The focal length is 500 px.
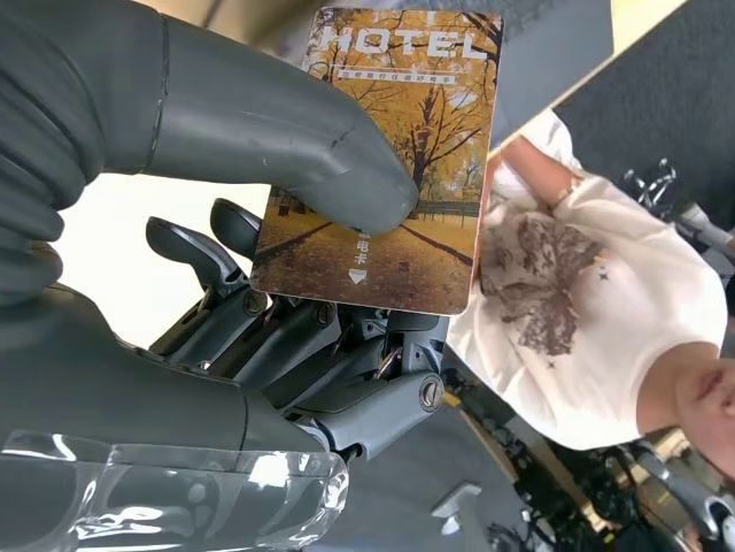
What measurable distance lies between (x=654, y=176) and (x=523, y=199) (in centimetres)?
157.8

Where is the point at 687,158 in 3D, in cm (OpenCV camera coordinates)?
(145.7, -53.6, 215.9)

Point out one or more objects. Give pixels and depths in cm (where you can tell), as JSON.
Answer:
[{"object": "card", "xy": [443, 144]}, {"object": "seated person", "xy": [602, 311], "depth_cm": 75.8}]

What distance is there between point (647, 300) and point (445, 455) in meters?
2.238

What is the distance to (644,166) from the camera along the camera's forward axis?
206.2 centimetres

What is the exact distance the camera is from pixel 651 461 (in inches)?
64.86

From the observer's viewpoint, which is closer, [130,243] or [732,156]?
[130,243]

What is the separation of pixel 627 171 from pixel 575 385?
5.351 feet

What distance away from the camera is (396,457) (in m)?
2.527

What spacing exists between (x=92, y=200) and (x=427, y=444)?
7.940 feet

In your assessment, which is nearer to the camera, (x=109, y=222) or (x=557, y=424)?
(x=109, y=222)

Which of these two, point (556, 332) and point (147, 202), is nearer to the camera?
point (147, 202)

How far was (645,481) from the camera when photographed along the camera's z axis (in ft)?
5.621

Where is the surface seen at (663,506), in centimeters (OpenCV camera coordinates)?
(106.7, 83.2, 169.7)

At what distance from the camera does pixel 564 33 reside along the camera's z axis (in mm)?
525

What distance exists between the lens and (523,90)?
0.546 m

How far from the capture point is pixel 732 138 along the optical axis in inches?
87.50

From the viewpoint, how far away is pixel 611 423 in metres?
0.719
